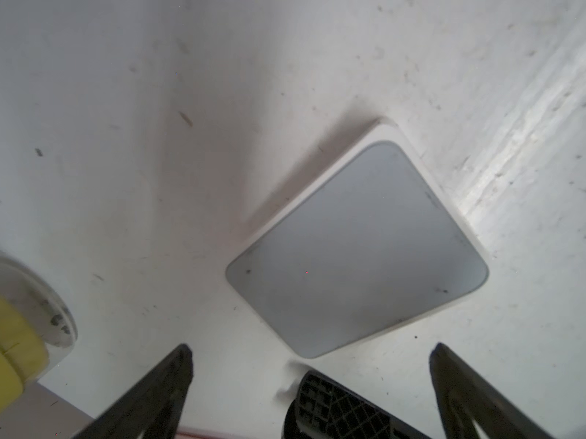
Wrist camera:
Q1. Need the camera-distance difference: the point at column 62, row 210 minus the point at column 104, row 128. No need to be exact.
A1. ~4 centimeters

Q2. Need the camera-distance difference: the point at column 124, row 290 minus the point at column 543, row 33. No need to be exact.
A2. ~14 centimeters

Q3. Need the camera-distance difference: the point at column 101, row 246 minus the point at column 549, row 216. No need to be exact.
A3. ~10 centimeters

